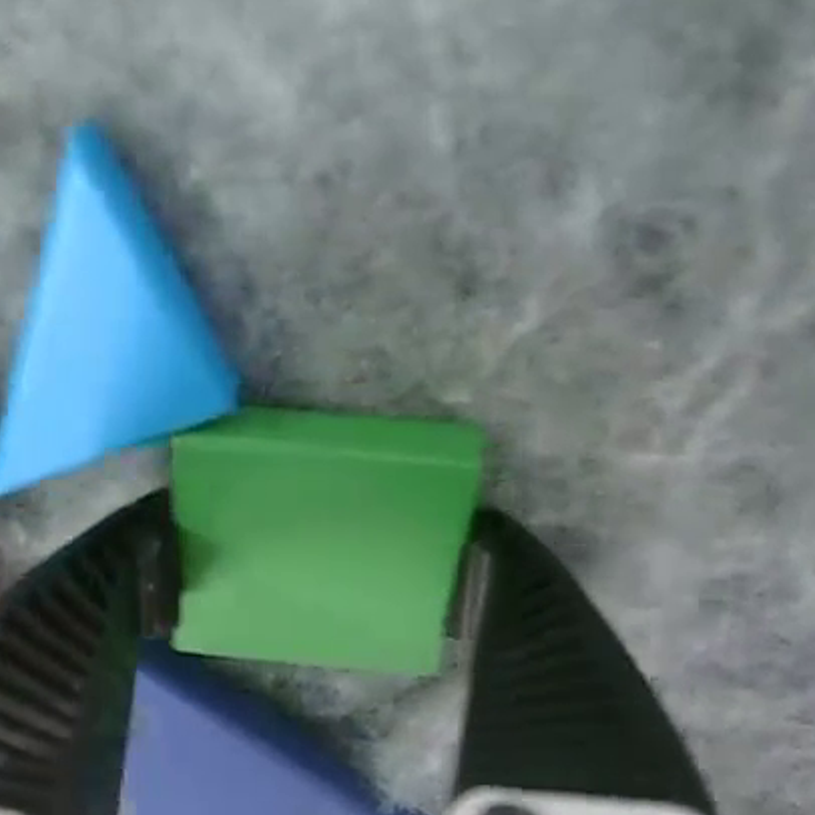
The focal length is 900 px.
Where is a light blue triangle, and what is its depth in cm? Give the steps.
Pixel: (107, 332)
Edge pixels: (27, 309), (225, 353)
Apparent size = sqrt((225 - 27)^2 + (353 - 309)^2) = 203 px
Real size ≈ 2.4 cm
Distance = focal length * real size / apparent size = 900 * 2.4 / 203 = 10.6 cm
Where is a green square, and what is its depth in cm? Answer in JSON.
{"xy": [316, 540], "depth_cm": 11.9}
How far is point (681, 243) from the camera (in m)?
0.103
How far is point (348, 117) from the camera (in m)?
0.099
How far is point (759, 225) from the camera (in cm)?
10.1
